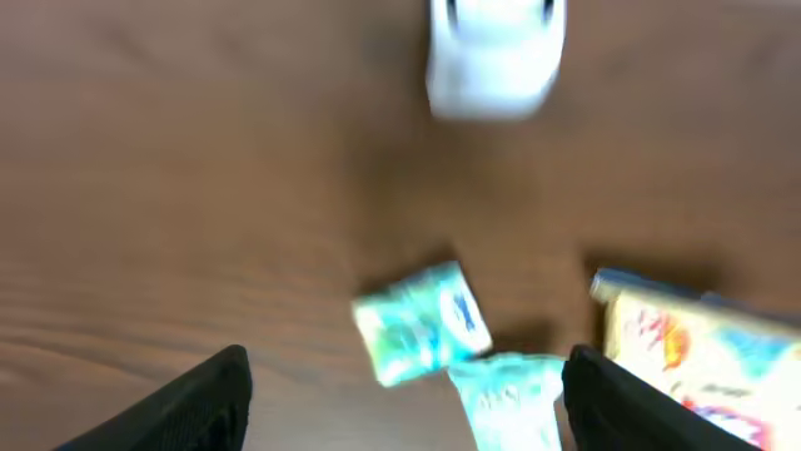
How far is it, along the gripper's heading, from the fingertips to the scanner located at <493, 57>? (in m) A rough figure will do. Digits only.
0.21
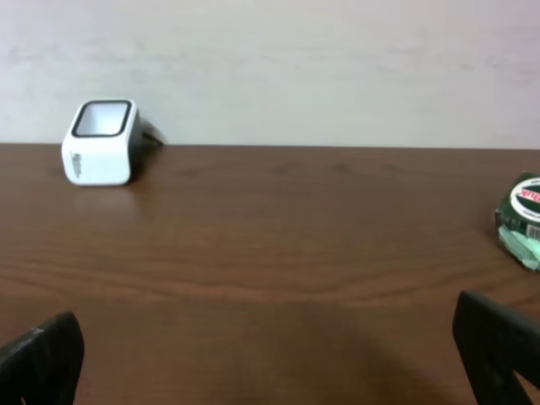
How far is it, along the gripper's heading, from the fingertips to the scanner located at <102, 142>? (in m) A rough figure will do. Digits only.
0.39
